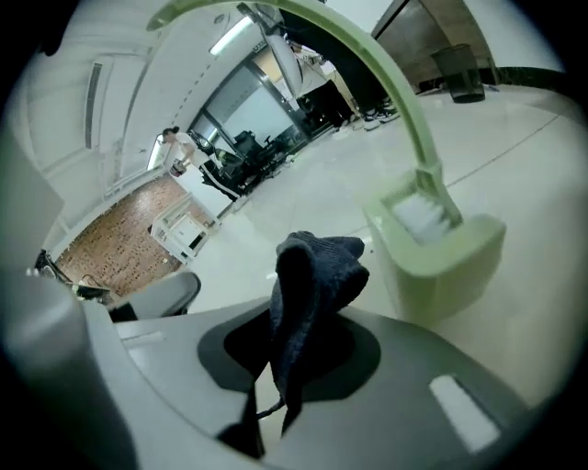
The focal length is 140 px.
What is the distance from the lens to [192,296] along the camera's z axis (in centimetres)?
10.0

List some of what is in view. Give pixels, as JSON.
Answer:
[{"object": "handle", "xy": [367, 61]}, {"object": "holder", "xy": [439, 253]}]

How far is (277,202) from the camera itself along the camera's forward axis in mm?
760

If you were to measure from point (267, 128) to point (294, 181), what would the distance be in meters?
2.984

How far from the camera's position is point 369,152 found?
1.485 feet

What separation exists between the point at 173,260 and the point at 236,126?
3.709 m

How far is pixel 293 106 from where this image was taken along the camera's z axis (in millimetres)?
2464

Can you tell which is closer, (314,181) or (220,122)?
(314,181)

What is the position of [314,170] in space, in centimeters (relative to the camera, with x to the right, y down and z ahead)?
(11.2, -34.6, 75.1)

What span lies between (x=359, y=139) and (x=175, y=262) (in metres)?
4.149

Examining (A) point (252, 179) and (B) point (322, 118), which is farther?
(A) point (252, 179)

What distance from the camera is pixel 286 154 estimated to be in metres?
3.175

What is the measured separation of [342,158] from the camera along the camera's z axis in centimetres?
60.4

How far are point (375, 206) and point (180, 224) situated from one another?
170.19 inches

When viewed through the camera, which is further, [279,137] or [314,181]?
[279,137]

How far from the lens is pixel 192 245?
318.5 cm

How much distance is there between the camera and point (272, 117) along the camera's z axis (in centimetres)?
266.2

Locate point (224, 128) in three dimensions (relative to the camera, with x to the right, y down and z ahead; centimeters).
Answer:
(-183.1, -266.0, 291.7)
